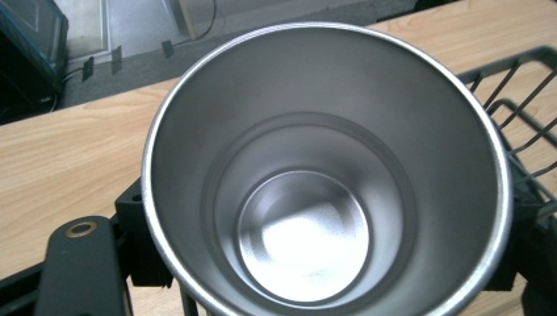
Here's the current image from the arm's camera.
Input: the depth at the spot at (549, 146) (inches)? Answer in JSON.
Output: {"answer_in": 9.8}
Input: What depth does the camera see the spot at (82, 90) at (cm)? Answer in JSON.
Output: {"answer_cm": 128.7}
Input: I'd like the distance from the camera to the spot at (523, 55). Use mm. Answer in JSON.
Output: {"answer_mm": 166}
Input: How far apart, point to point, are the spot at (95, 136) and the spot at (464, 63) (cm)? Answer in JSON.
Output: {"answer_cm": 39.9}
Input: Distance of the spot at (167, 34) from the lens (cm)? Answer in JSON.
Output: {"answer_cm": 149.8}
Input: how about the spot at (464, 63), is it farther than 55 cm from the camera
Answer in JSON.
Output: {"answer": false}
